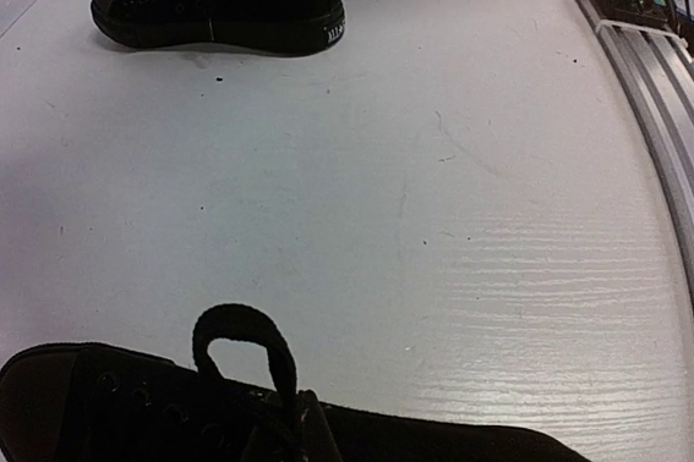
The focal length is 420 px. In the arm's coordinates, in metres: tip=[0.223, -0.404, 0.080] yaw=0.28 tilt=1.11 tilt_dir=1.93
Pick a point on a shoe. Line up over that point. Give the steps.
Shoe: pixel (279, 7)
Going straight down, the gripper lands at: (326, 430)
Gap right in the picture ~ -0.018 m
Gap up in the picture ~ 0.254 m
Picture right, in the arm's axes = (cos(yaw), sin(yaw)) = (cos(0.28), sin(0.28)) = (0.961, 0.276)
Picture up, in the arm's axes = (-sin(yaw), cos(yaw)) = (-0.276, 0.961)
Move = gap right * picture right + gap up * picture up = -0.018 * (0.961, 0.276) + 0.254 * (-0.276, 0.961) = (-0.087, 0.239) m
Goal = tip + move = (0.223, -0.404) + (-0.087, 0.239) = (0.136, -0.165) m
Distance to move = sqrt((-0.087)**2 + 0.239**2) = 0.254 m
Lined up already (within 0.02 m)? 0.254 >= 0.02, so no
